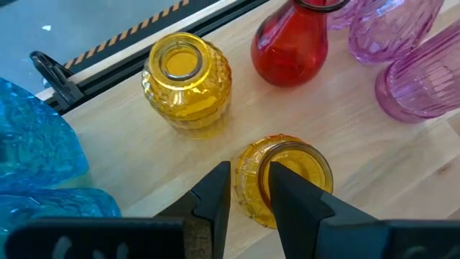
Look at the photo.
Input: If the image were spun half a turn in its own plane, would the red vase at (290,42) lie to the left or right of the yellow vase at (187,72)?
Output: left
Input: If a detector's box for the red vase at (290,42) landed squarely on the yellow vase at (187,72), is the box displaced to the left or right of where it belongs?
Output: left
